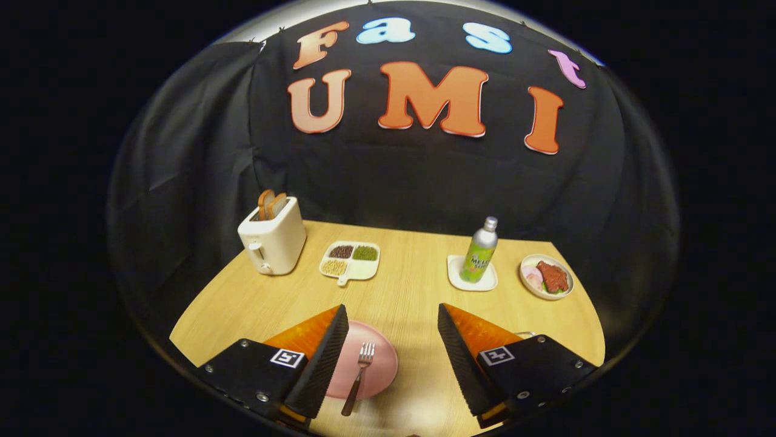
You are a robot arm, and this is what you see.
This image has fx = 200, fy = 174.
Of the white divided tray and the cream toaster, the shallower in depth is the cream toaster.
The breadth of the white divided tray is about 16.5 centimetres.
From the camera's viewpoint, the closer of the pink plate and the white coaster is the pink plate.
